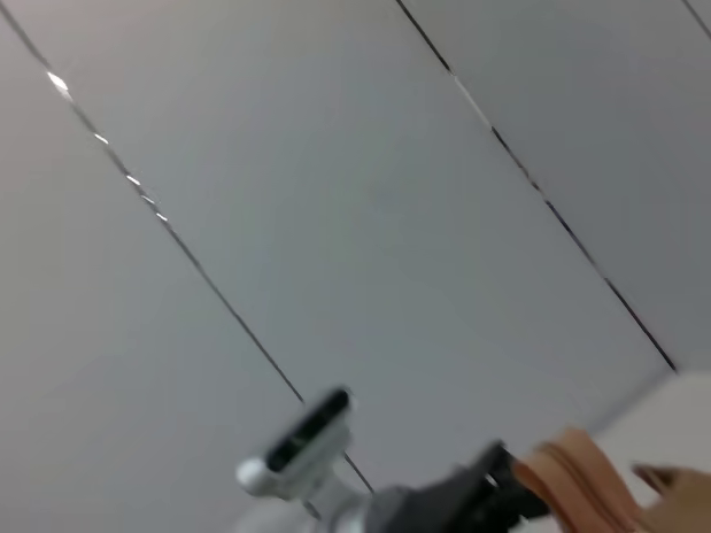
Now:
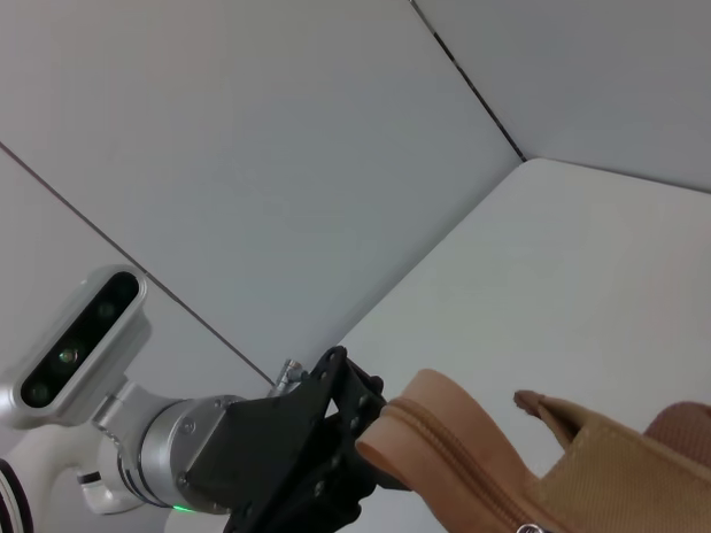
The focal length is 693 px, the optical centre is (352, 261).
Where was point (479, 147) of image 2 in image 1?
[632, 358]
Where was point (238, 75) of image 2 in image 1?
[421, 281]
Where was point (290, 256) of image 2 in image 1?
[451, 439]
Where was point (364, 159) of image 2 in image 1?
[523, 358]
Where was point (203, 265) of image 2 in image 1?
[376, 438]
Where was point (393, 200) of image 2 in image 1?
[549, 398]
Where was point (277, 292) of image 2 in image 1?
[438, 472]
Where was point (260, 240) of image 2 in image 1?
[426, 421]
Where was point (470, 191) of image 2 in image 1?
[624, 398]
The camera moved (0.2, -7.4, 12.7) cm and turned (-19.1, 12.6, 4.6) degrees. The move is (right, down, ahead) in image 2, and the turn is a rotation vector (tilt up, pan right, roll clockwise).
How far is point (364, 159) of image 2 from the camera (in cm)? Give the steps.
Match in image 1: (523, 358)
Lens distortion: small
Corrected for the turn = (523, 358) rotated by (19.1, -12.6, -4.6) degrees = (365, 117)
Shift in y = 117 - 159 = -42 px
Pixels from centre = 117 - 261 = -144 px
Depth = (focal length · move down - pixels from centre · move ahead) / shift = (693 · (-7.4) - (-144) · 12.7) / (-42) = (-5128.2 - (-1828.8)) / (-42) = -3299.4 / (-42) = 78.6 cm
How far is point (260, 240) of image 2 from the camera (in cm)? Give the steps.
Match in image 1: (426, 421)
Lens distortion: small
Corrected for the turn = (426, 421) rotated by (19.1, -12.6, -4.6) degrees = (275, 186)
Shift in y = 186 - 240 = -54 px
Pixels from centre = 186 - 261 = -75 px
Depth = (focal length · move down - pixels from centre · move ahead) / shift = (693 · (-7.4) - (-75) · 12.7) / (-54) = (-5128.2 - (-952.5)) / (-54) = -4175.7 / (-54) = 77.3 cm
